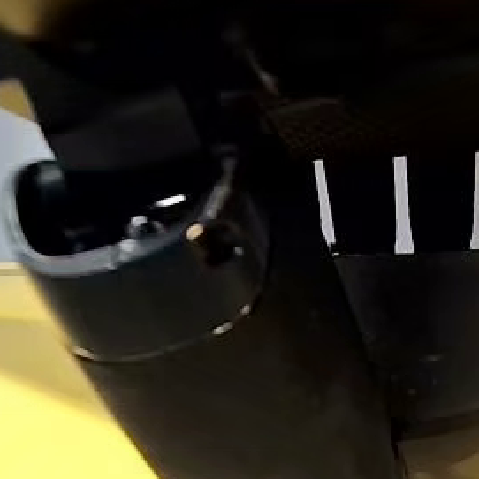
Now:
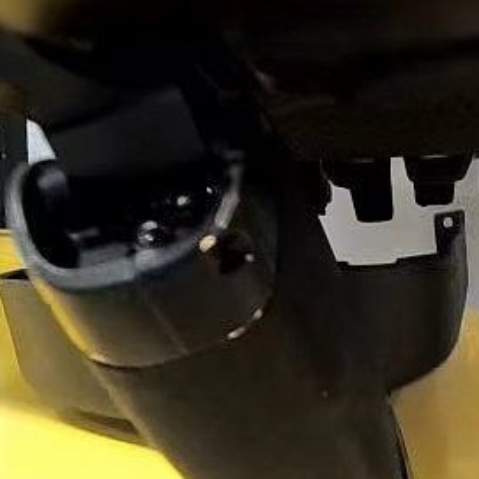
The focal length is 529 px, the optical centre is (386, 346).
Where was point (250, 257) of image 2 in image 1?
on the gripper
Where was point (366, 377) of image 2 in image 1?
on the gripper
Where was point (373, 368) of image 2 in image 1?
on the gripper
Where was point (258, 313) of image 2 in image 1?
on the gripper
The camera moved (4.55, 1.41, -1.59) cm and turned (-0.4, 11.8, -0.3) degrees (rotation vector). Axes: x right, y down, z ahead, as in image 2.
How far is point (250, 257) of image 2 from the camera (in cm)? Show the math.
Same point in image 1: it moves with the camera, so can't triangulate
Depth by eye ≈ 5.5 cm
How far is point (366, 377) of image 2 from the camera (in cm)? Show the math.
Same point in image 1: it moves with the camera, so can't triangulate
Depth by eye ≈ 7.2 cm
